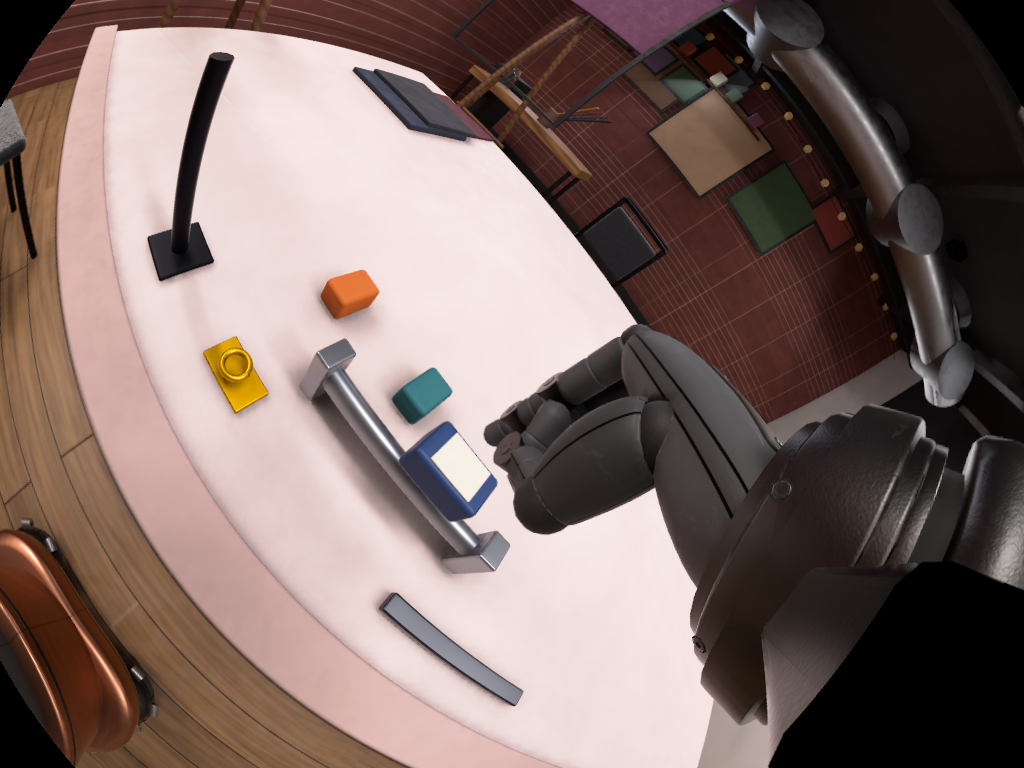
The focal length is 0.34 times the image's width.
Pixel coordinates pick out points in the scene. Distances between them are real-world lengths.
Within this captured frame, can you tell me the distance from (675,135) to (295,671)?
175.01 inches

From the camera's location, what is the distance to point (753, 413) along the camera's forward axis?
0.066 m

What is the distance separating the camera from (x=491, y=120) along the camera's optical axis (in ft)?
9.002

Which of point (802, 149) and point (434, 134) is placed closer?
point (434, 134)

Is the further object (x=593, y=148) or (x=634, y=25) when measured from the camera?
(x=593, y=148)

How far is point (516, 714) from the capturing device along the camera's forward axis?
0.907 feet

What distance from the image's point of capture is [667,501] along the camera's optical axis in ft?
0.211

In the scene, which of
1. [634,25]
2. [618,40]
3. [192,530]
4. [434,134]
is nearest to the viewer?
[192,530]

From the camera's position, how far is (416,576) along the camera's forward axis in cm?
30.1

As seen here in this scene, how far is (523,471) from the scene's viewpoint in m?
0.105

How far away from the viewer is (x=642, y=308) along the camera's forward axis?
4.037m

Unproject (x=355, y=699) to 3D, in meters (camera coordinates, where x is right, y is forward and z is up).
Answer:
(-0.129, 0.185, -0.260)

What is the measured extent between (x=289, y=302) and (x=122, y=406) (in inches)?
8.47

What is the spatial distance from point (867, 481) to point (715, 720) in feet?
9.964

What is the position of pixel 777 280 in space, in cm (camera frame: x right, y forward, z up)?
(306.0, 311.1, 119.3)

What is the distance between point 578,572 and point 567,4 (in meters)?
5.371

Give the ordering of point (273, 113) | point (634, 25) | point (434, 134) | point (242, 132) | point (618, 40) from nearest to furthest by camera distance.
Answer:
point (242, 132) → point (273, 113) → point (434, 134) → point (634, 25) → point (618, 40)

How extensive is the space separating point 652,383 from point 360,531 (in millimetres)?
300

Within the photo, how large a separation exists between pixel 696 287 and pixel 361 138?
3.993 metres

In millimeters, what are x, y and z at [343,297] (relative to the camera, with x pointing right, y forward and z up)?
(-184, 345, 94)

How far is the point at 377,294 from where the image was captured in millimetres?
388

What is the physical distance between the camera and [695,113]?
2.639 m

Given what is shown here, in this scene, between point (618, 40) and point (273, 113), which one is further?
point (618, 40)
